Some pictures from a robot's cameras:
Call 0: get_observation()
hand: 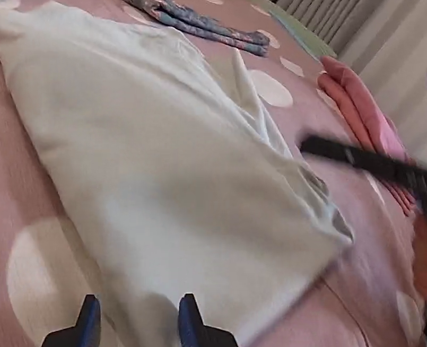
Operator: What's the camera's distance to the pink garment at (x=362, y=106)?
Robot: ~0.512 meters
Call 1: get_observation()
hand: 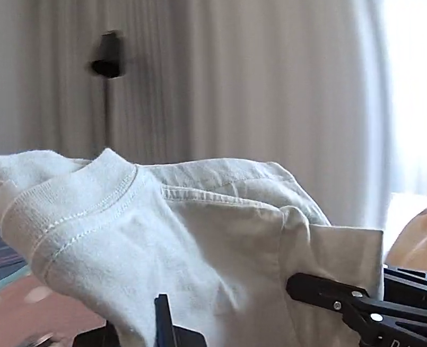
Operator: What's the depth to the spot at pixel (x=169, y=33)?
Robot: ~1.128 meters
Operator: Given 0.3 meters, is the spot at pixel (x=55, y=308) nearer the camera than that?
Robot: no
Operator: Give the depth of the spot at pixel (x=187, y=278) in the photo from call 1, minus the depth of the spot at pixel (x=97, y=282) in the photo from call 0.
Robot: 0.021 meters
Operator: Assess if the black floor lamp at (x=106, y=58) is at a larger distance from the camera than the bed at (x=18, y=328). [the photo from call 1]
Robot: yes
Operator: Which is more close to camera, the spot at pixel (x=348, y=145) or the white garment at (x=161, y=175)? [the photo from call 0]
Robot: the white garment at (x=161, y=175)
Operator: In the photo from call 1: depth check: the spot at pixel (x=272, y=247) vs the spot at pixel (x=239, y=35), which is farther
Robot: the spot at pixel (x=239, y=35)
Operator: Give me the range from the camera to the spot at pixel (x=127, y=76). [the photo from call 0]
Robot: ~0.204 meters
